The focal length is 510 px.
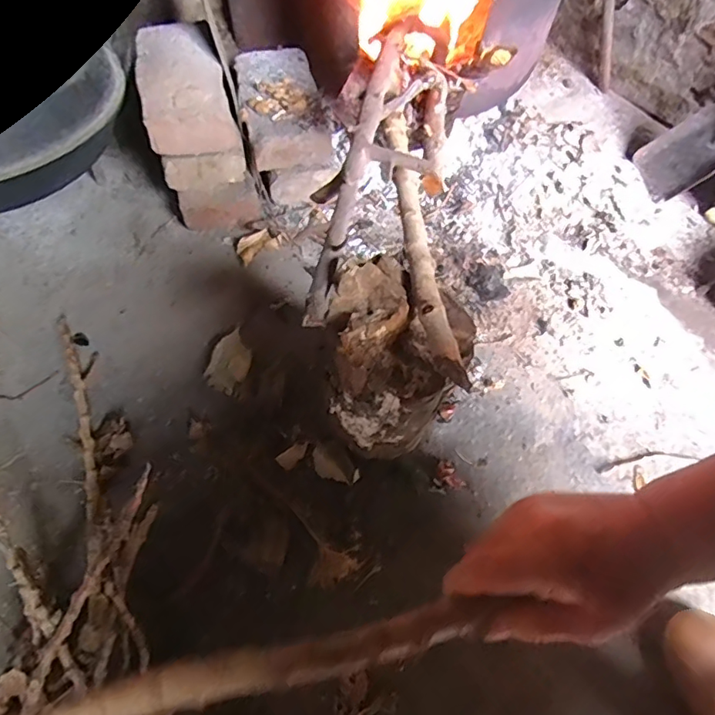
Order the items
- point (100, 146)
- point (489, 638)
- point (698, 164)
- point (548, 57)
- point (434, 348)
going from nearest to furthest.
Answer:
point (489, 638) → point (434, 348) → point (100, 146) → point (698, 164) → point (548, 57)

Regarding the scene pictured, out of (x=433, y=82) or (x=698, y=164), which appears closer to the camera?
(x=433, y=82)

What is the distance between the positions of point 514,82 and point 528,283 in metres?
0.27

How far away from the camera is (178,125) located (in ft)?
2.06

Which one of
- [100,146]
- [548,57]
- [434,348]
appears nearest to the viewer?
[434,348]

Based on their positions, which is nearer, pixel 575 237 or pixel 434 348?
pixel 434 348

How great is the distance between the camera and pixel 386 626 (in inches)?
11.52

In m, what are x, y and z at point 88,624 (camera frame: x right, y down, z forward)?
(-0.234, 0.232, 0.447)

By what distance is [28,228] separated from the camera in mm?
759

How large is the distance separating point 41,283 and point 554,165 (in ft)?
2.69

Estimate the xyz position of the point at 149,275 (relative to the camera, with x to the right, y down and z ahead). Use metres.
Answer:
(-0.294, -0.116, 0.726)

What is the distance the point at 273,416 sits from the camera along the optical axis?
0.61 meters

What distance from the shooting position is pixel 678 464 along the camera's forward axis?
62.6cm

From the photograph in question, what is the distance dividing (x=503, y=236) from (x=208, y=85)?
0.46m

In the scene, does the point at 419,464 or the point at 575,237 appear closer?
the point at 419,464

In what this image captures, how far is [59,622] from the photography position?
0.41 m

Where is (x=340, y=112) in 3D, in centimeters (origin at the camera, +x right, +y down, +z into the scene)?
(-2.1, -29.8, 62.6)

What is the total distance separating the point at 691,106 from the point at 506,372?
618 millimetres

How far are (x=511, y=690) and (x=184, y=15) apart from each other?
3.835 ft

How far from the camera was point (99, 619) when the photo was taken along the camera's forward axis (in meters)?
0.45

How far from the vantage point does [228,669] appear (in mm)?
270

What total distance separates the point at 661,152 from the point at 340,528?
814 mm

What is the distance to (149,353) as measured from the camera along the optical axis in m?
0.67
